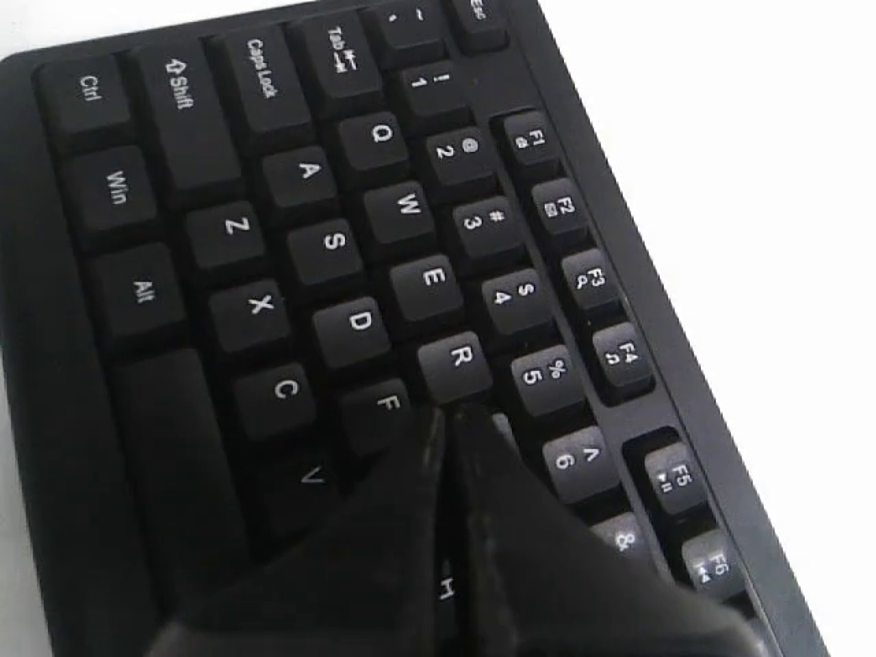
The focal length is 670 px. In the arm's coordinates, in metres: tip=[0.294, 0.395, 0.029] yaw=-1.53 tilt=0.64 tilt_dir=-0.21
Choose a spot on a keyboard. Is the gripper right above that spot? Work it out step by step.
Keyboard: at (275, 273)
Going straight down, the gripper lands at: (425, 488)
Error right in the picture: about -0.034 m
Error up in the picture: about 0.044 m
Picture right, in the arm's axes = (cos(yaw), sin(yaw)) = (cos(-1.53), sin(-1.53)) = (0.041, -0.999)
Picture up, in the arm's axes = (-sin(yaw), cos(yaw)) = (0.999, 0.041)
Move = error right * picture right + error up * picture up = -0.034 * (0.041, -0.999) + 0.044 * (0.999, 0.041) = (0.043, 0.036) m
Goal = tip + move = (0.294, 0.395) + (0.043, 0.036) = (0.337, 0.431) m
Length of the move = sqrt(0.043^2 + 0.036^2) = 0.056 m
Lined up (within 0.02 m)? 0.056 >= 0.02, so no
